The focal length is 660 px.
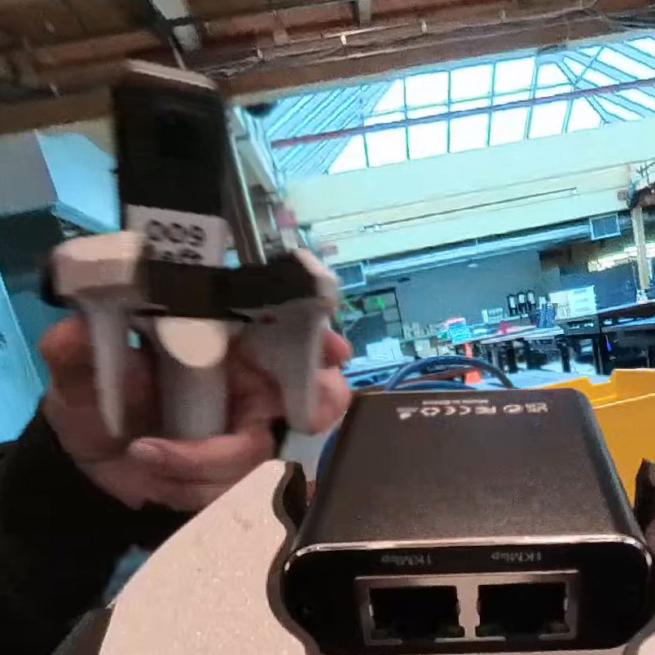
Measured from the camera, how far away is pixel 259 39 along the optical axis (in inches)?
223.20

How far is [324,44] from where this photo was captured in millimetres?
5593

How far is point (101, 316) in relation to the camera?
218 millimetres

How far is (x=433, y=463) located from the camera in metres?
0.11

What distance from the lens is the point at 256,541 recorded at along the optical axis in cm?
10.2

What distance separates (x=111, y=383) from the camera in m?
0.22

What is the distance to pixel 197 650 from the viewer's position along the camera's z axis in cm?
8.0
